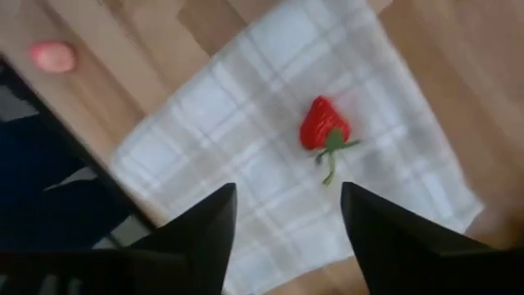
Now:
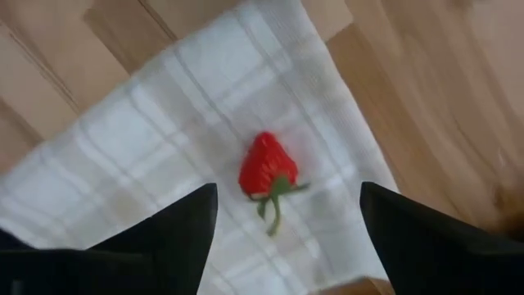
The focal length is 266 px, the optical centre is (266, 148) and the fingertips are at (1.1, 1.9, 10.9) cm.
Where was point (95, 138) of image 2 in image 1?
[186, 108]
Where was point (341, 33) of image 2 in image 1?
[392, 3]
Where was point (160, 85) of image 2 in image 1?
[235, 61]
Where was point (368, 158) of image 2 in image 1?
[417, 119]
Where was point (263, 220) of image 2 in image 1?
[320, 170]
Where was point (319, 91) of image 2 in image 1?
[369, 56]
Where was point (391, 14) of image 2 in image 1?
out of view
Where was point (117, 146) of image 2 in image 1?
[201, 114]
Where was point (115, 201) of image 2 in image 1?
[199, 160]
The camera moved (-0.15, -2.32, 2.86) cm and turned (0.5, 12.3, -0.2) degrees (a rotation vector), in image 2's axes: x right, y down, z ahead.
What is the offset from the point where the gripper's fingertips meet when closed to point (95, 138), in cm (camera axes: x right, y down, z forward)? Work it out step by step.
Match in image 1: (186, 108)
Lens distortion: small
With the camera's turn undone = (186, 108) rotated by (-0.5, -12.3, 0.2) degrees = (119, 106)
Parallax in y = 106 - 138 = -32 px
Pixels from centre = 106 - 148 = -42 px
Depth = (focal length * move down - pixels from centre * move ahead) / parallax = (266 * (-2.32) - (-42) * 2.86) / (-32) = (-617.12 - (-120.12)) / (-32) = -497 / (-32) = 15.5 cm
Right of the camera = (x - centre x) * depth / focal length = (95 - 266) * 15.5 / 266 = -10.0 cm
Down from the camera = (y - centre y) * depth / focal length = (138 - 148) * 15.5 / 266 = -0.6 cm
From the fingertips = (right, down, depth) - fingertips = (-10.0, -0.6, 15.5) - (1.1, 1.9, 10.9) = (-11.1, -2.5, 4.6) cm
Between the fingers? no
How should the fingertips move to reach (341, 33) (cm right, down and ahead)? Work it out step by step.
Match in image 1: (392, 3)
Lens distortion: small
With the camera's turn undone = (392, 3) rotated by (-0.5, -12.3, 0.2) degrees = (328, 17)
Parallax in y = 17 - 33 = -16 px
Pixels from centre = 17 - 148 = -131 px
Depth = (focal length * move down - pixels from centre * move ahead) / parallax = (266 * (-2.32) - (-131) * 2.86) / (-16) = (-617.12 - (-374.66)) / (-16) = -242.46 / (-16) = 15.2 cm
Right of the camera = (x - centre x) * depth / focal length = (341 - 266) * 15.2 / 266 = 4.3 cm
Down from the camera = (y - centre y) * depth / focal length = (33 - 148) * 15.2 / 266 = -6.6 cm
From the fingertips = (right, down, depth) - fingertips = (4.3, -6.6, 15.2) - (1.1, 1.9, 10.9) = (3.2, -8.5, 4.3) cm
Between the fingers? no
